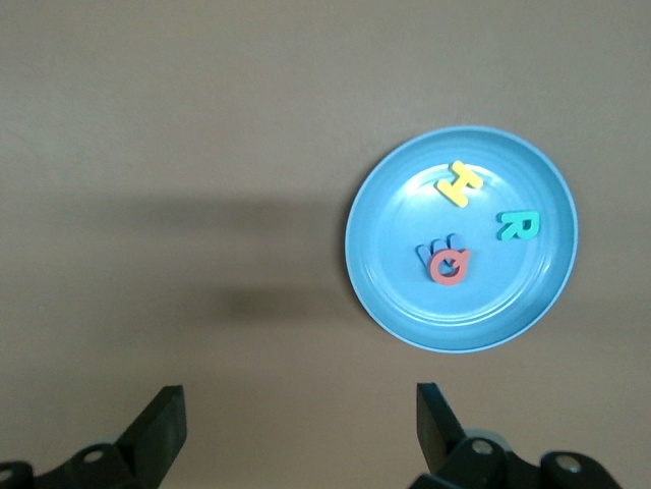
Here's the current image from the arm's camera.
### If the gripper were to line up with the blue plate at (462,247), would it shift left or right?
It's right for the blue plate at (462,247).

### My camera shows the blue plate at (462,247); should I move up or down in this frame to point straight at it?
Up from the camera's view.

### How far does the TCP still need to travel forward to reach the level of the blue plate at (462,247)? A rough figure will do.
It's 197 mm.

